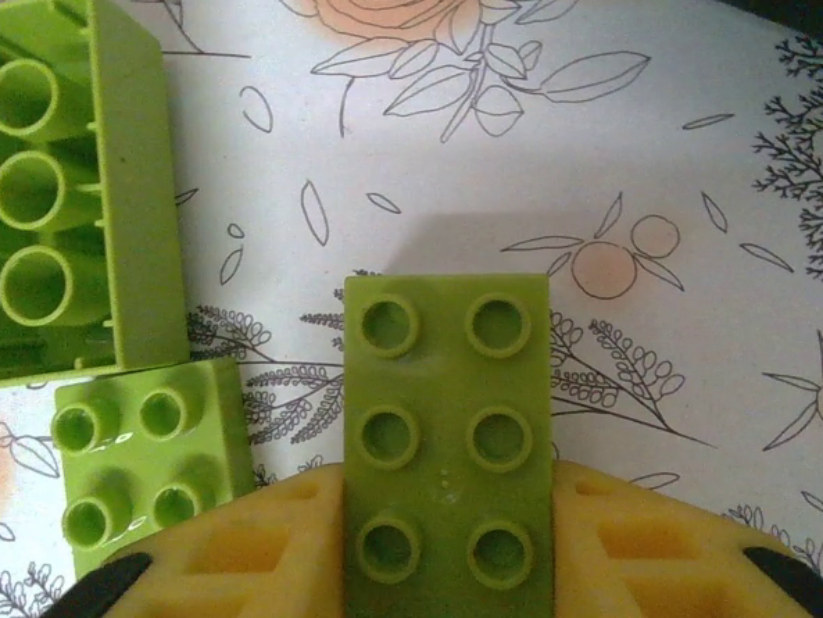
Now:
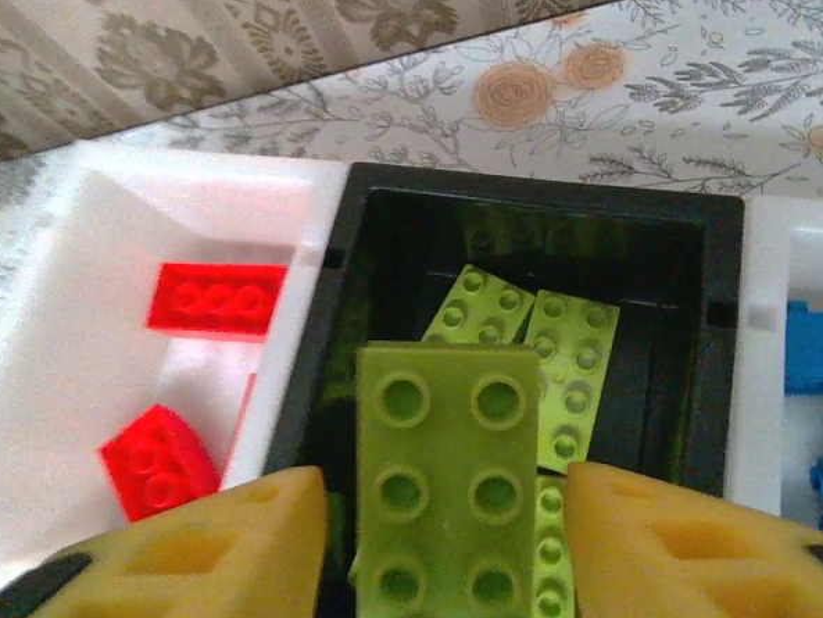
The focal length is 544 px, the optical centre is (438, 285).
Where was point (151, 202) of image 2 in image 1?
out of view
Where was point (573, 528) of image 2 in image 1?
on the gripper
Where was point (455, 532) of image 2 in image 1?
moved
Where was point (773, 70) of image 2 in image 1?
out of view
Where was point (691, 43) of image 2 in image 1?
out of view
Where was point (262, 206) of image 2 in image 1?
out of view
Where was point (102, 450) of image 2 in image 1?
out of view
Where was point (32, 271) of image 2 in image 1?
out of view
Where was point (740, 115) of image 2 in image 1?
out of view
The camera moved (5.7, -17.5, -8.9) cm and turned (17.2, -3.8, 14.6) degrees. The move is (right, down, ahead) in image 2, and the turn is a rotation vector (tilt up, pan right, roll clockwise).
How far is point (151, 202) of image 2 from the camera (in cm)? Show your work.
Same point in image 1: out of view, so can't triangulate
Estimated depth ~ 22.8 cm
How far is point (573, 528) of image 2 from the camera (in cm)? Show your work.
Same point in image 1: it moves with the camera, so can't triangulate
Estimated depth ~ 8.8 cm
